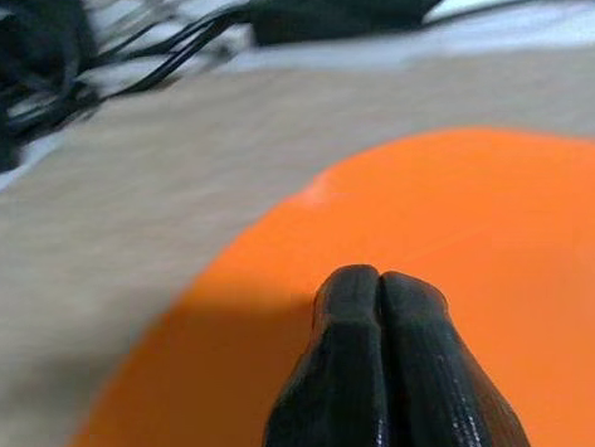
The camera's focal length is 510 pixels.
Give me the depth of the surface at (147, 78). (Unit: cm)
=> 34.2
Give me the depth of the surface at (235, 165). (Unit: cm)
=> 23.2
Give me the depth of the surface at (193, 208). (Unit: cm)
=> 20.7
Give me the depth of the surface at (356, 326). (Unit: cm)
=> 7.1
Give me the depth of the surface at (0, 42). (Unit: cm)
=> 36.8
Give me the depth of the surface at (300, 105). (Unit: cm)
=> 27.5
